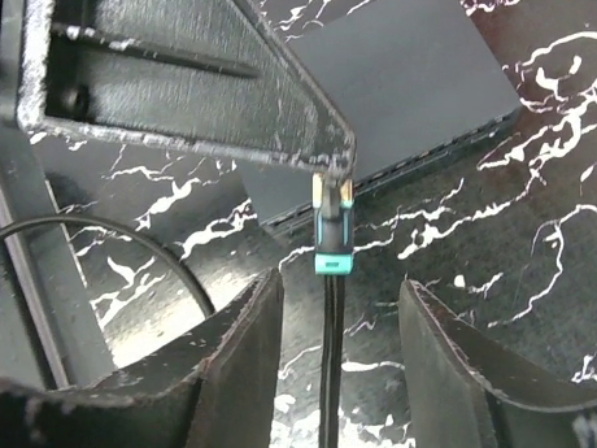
Of the spot at <29, 144> and the spot at <217, 61>, which one is farther from the camera?
=> the spot at <29, 144>
How far from the camera would you say the spot at <26, 174> is in centimeters?
=> 35.3 cm
Is the camera more than 4 cm away from the spot at <479, 353>?
=> yes
the depth at the spot at <436, 359> in centimeters?
=> 8.7 cm
Give me the range from the camera to the spot at <510, 48>. [centimeters]
=> 30.2 cm
From the camera, how far is the spot at <566, 187> in centimeters?
=> 27.3 cm
Distance, the spot at <479, 353> to the spot at <566, 187> in centimeters?
=> 22.6 cm
Give the 3D distance separating the spot at <26, 174> and the spot at <29, 144>. [centimeters]
=> 2.1 cm
